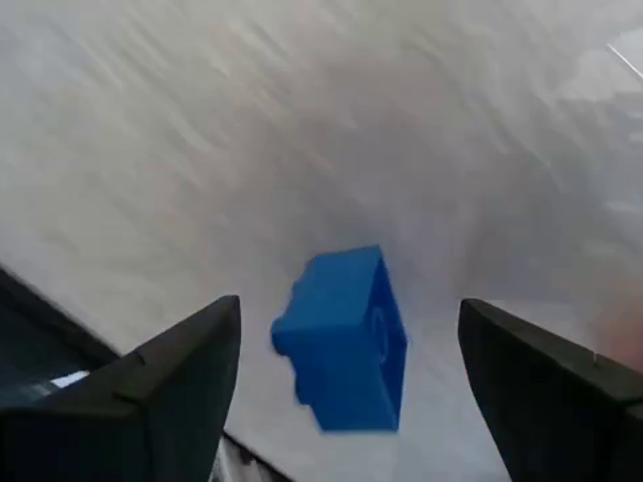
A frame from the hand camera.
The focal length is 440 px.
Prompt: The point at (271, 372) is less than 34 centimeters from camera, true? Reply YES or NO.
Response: YES

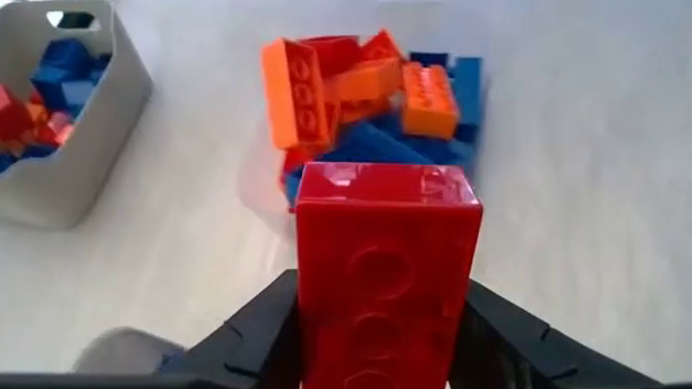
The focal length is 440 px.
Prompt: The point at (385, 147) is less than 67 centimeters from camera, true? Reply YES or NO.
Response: YES

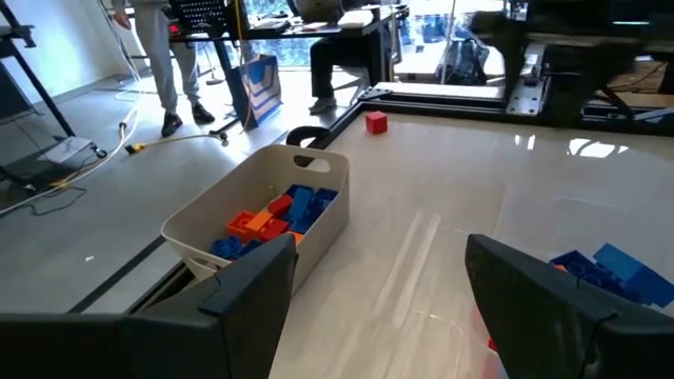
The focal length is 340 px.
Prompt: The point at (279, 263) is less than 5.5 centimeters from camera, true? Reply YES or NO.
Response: NO

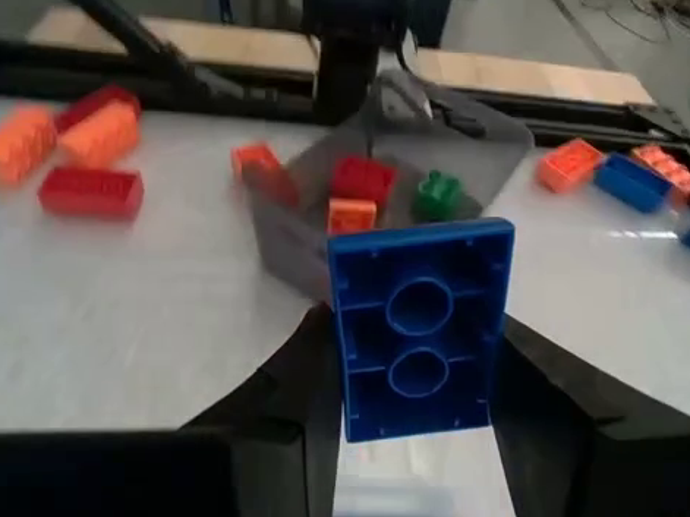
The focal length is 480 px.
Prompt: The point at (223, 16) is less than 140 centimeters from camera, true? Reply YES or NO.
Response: NO

